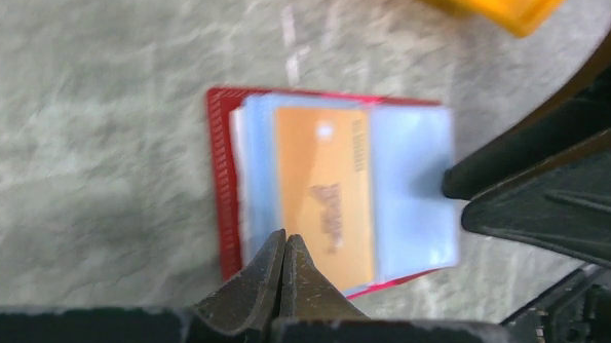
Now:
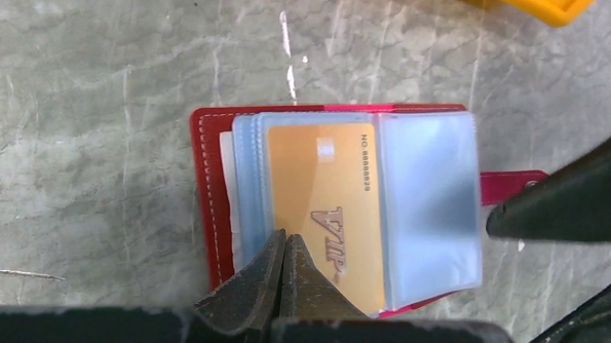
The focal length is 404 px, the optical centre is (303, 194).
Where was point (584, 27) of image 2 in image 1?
[540, 42]
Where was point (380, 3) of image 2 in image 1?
[369, 6]
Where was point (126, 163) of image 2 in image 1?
[148, 132]
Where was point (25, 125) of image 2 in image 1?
[60, 90]
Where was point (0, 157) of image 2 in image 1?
[37, 118]
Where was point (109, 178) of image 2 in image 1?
[132, 144]
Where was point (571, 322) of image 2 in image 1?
[533, 309]
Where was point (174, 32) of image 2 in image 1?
[192, 17]
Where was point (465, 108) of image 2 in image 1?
[442, 104]
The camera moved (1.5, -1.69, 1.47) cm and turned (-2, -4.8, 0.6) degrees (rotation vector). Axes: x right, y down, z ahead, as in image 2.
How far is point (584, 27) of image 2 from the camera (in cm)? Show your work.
In image 1: (540, 42)
Lens distortion: small
Corrected for the turn = (540, 42) rotated by (2, 4.8, -0.6) degrees = (590, 14)
Shift in y = 14 − 27 = -13 px
Pixels from centre = 14 − 194 = -180 px
Depth = (focal length × move down − pixels from centre × move ahead) / shift = (404 × (-1.69) − (-180) × 1.47) / (-13) = (-682.76 − (-264.6)) / (-13) = -418.16 / (-13) = 32.2 cm
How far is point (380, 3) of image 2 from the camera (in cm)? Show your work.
In image 1: (369, 6)
Lens distortion: small
Corrected for the turn = (369, 6) rotated by (2, 4.8, -0.6) degrees = (404, -16)
Shift in x = 404 − 380 = 24 px
Pixels from centre = 404 − 303 = 101 px
Depth = (focal length × move right − pixels from centre × move ahead) / shift = (404 × 1.5 − 101 × 1.47) / 24 = (606 − 148.47) / 24 = 457.53 / 24 = 19.1 cm
